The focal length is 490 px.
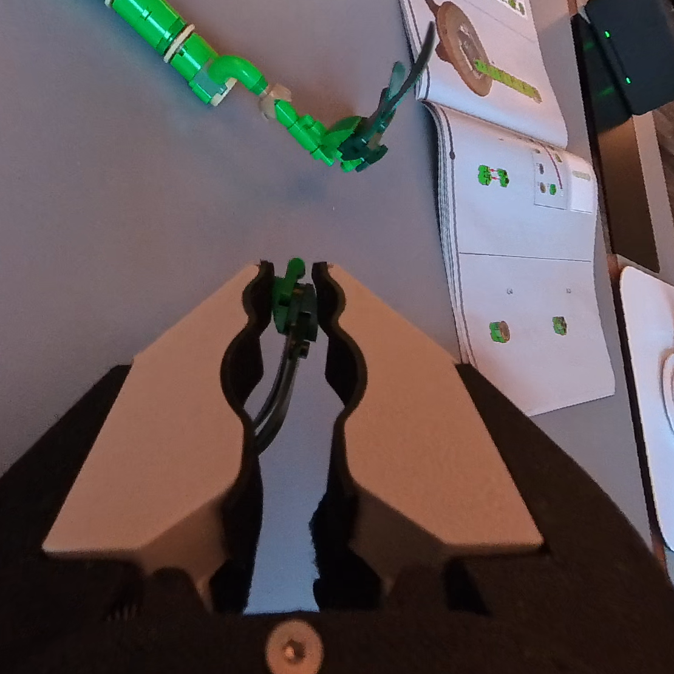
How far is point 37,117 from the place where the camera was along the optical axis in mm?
151

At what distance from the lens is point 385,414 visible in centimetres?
8.6

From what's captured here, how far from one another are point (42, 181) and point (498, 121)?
0.297 meters

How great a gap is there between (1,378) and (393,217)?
191 mm

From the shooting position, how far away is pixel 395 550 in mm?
71

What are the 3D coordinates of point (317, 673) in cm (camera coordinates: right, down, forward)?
(-0.2, 3.4, 5.1)

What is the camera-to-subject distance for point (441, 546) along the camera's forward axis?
6.7 cm

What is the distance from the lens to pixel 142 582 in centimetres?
6.2

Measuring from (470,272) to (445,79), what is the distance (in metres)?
0.122

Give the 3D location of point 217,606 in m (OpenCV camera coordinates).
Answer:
(-0.041, 0.089, 0.166)

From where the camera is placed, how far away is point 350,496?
7.3 cm

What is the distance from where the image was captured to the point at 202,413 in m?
0.084

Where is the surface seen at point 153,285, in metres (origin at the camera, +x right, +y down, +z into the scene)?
(-0.066, -0.019, 0.168)

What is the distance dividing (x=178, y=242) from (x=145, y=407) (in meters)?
0.107

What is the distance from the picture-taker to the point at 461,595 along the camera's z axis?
0.065m

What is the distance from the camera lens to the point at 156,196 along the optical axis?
174mm
